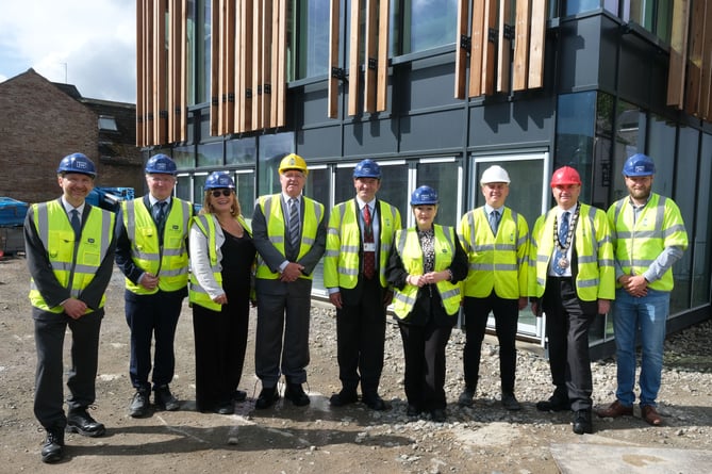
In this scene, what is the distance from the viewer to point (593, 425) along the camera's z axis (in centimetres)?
468

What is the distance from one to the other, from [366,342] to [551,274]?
1737mm

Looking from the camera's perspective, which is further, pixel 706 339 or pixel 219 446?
pixel 706 339

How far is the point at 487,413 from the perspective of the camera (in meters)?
4.89

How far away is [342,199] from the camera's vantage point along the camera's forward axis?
962 centimetres

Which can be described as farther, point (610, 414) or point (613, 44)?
point (613, 44)

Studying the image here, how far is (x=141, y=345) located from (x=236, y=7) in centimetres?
893

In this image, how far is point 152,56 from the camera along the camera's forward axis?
14.7 meters

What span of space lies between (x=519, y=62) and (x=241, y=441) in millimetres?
5360

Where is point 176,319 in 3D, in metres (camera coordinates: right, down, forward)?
(-1.59, 0.72, 4.74)

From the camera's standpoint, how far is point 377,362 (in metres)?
4.91

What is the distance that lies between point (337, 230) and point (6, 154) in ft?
90.4

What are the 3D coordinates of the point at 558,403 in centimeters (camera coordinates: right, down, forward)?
(186, 153, 494)

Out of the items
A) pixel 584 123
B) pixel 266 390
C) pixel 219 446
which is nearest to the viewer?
pixel 219 446

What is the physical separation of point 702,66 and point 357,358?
23.2ft

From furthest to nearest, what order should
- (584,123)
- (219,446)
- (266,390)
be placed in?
(584,123), (266,390), (219,446)

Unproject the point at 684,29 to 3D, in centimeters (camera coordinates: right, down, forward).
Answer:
(470, -297, 768)

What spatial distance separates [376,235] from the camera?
4.87 metres

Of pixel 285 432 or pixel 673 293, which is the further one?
pixel 673 293

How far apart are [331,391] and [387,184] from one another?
423 cm

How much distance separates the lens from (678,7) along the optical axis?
787cm

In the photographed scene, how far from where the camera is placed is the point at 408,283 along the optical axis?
4.57 metres

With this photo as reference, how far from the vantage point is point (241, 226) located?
15.8ft
